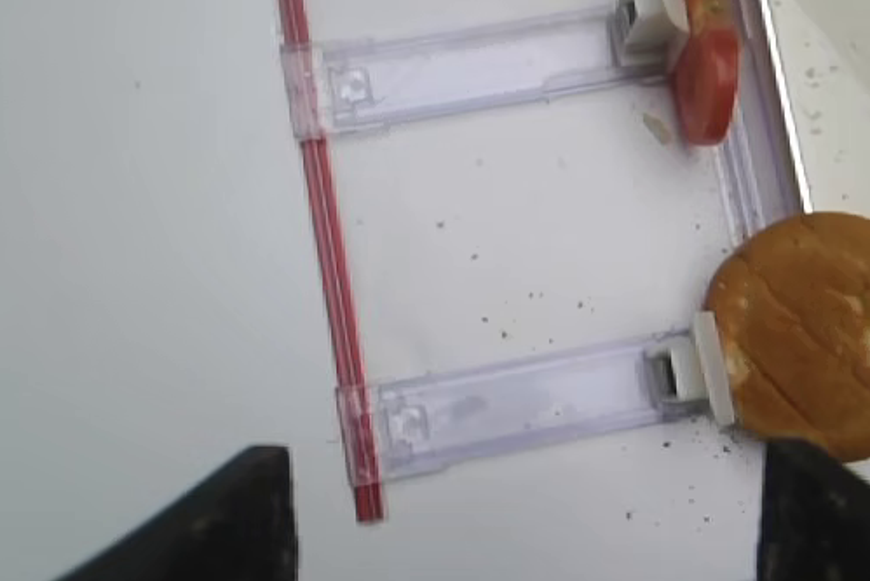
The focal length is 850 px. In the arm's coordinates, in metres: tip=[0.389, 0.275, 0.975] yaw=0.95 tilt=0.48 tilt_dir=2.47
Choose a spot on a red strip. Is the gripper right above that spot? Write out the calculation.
Red strip: at (368, 471)
Spot straight below the gripper: (506, 433)
Gap right in the picture ≈ -0.053 m
Gap up in the picture ≈ -0.015 m
Picture right, in the arm's axes = (cos(yaw), sin(yaw)) = (cos(0.95), sin(0.95)) = (0.582, 0.813)
Picture up, in the arm's axes = (-sin(yaw), cos(yaw)) = (-0.813, 0.582)
Move = gap right × picture right + gap up × picture up = -0.053 × (0.582, 0.813) + (-0.015) × (-0.813, 0.582) = (-0.019, -0.052) m
Goal = tip + move = (0.389, 0.275) + (-0.019, -0.052) = (0.370, 0.223) m
Distance to move = √((-0.019)² + (-0.052)²) = 0.055 m
Lined up (within 0.02 m)? 0.055 ≥ 0.02, so no
